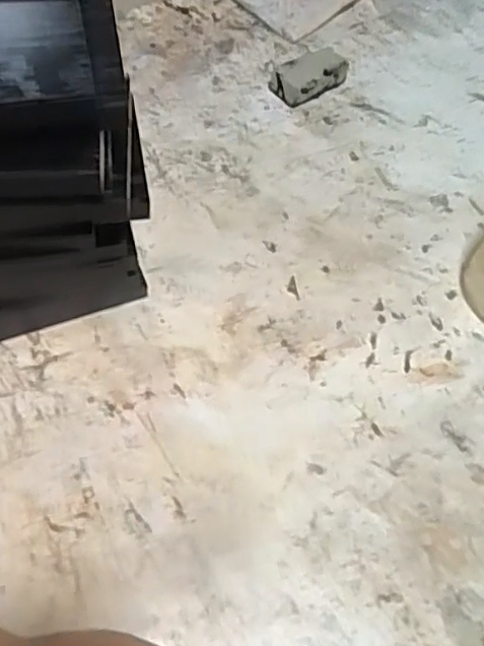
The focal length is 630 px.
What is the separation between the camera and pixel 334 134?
22.41 inches

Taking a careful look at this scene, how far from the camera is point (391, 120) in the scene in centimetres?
58.2

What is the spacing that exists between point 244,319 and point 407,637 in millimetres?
215

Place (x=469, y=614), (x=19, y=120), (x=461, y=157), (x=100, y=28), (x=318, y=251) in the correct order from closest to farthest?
1. (x=19, y=120)
2. (x=100, y=28)
3. (x=469, y=614)
4. (x=318, y=251)
5. (x=461, y=157)

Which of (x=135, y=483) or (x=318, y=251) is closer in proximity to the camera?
(x=135, y=483)

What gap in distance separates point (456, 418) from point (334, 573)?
0.440 feet

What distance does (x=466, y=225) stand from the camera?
53.4cm

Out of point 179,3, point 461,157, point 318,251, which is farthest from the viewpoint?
point 179,3

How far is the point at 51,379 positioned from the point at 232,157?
0.801 feet

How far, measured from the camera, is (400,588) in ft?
1.291

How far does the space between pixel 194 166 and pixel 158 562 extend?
12.20 inches

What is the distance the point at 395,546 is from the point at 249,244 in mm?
233

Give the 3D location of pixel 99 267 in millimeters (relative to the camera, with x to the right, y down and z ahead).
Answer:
(-89, -35, 388)

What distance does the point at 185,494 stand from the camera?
40.3 centimetres

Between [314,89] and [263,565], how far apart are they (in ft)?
1.323

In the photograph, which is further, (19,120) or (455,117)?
(455,117)

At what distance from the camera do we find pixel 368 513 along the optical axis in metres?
0.412

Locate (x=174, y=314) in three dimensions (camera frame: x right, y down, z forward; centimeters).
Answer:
(-5.0, -0.7, 46.2)

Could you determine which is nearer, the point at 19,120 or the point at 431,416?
the point at 19,120

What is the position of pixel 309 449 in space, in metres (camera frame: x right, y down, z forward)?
(0.043, 0.080, 0.425)

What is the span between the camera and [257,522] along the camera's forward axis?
40.0 centimetres

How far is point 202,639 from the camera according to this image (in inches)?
14.45

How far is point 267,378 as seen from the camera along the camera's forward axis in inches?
17.55
